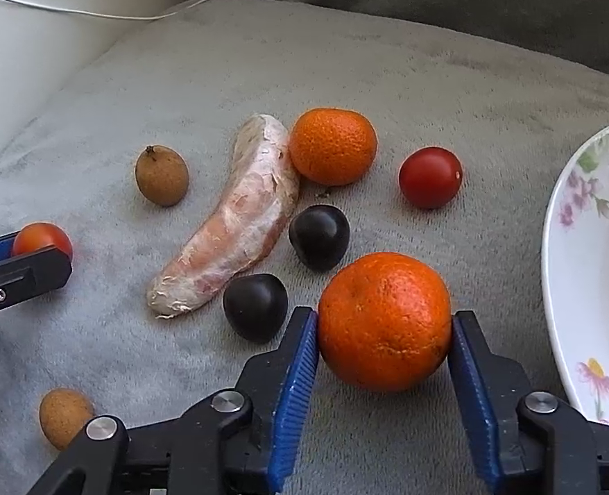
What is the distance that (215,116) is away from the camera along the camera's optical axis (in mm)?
237

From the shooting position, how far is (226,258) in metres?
0.165

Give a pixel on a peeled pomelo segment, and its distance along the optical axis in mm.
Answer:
(230, 225), 163 mm

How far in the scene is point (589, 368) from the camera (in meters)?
0.094

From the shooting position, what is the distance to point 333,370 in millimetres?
117

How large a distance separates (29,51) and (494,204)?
0.379m

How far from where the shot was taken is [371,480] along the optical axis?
116 millimetres

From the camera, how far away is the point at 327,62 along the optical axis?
0.794ft

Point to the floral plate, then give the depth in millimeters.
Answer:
[598, 385], 91 millimeters

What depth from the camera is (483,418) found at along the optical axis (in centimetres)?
7.3

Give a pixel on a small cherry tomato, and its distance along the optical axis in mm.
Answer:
[431,177], 157 mm

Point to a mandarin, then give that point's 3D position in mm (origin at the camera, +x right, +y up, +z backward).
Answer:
(384,322), at (20, -19, -105)

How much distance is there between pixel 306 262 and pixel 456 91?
0.124 metres

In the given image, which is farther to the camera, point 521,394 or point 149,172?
point 149,172

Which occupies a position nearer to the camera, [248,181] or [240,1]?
[248,181]

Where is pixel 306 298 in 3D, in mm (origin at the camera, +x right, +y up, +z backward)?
(1, -19, -159)

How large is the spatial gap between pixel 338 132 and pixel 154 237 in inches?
3.90

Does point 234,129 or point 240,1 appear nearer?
point 234,129

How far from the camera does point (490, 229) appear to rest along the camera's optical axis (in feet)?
0.509

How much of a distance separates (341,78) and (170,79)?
0.127 metres

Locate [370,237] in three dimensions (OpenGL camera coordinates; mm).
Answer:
(26, 4, -167)
